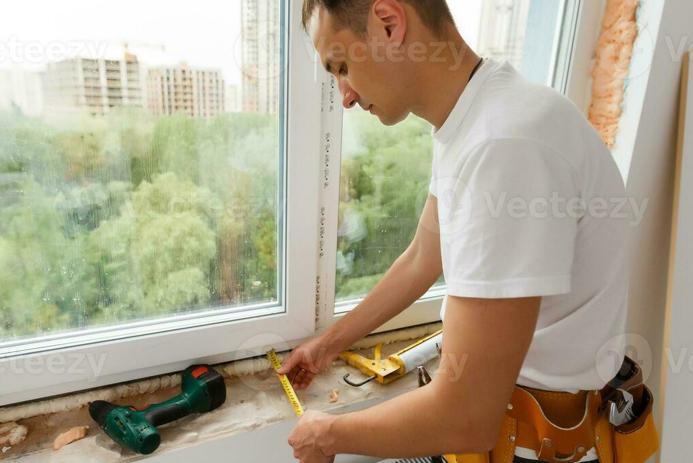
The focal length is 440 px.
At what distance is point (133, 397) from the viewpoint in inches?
40.8

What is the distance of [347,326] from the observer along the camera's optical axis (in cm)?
113

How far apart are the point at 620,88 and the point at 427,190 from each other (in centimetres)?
62

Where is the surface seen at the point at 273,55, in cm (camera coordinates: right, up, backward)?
(-17, 41, -101)

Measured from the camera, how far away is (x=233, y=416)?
3.33ft

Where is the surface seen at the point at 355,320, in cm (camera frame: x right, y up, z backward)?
(2, -22, -113)

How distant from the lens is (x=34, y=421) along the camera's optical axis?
94cm

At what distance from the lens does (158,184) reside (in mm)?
977

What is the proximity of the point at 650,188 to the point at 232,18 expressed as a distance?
125cm

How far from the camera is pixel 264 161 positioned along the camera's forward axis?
1082mm

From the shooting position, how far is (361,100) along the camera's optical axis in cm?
82

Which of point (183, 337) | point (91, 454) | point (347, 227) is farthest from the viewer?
point (347, 227)

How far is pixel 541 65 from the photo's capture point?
1422 millimetres

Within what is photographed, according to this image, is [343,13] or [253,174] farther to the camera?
[253,174]

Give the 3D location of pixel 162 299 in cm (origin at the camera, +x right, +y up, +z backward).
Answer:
(-45, -17, -105)

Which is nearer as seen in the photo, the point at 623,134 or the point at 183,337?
the point at 183,337

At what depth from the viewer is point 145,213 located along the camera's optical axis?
980 mm

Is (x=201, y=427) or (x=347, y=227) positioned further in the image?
(x=347, y=227)

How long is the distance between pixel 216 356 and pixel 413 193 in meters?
0.72

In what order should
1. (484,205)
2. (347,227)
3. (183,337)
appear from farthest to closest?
(347,227), (183,337), (484,205)

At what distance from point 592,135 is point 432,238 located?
15.6 inches

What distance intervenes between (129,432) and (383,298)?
625 millimetres

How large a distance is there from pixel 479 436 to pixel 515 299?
22cm
